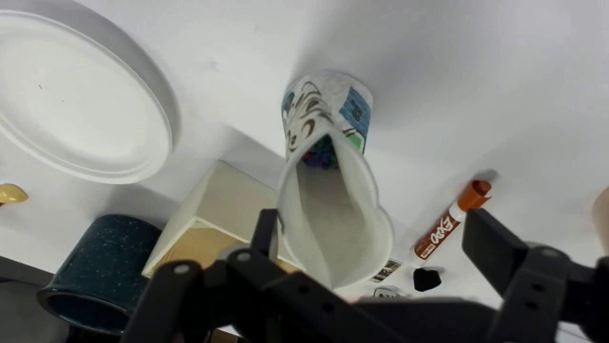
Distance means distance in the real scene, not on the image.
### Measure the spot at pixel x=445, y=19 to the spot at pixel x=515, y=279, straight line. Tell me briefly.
They're about 0.159 m apart.

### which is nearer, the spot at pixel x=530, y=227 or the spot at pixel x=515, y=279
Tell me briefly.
It looks like the spot at pixel x=515, y=279 is nearer.

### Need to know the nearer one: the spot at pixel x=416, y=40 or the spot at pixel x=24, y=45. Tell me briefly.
Looks like the spot at pixel x=416, y=40.

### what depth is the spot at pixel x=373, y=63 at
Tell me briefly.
I'd estimate 0.225 m.

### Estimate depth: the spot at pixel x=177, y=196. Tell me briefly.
The camera is 0.351 m from the spot at pixel x=177, y=196.

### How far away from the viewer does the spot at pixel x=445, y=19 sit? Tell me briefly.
0.200 m from the camera.

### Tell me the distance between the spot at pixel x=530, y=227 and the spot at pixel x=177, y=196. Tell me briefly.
It comes to 0.336 m.

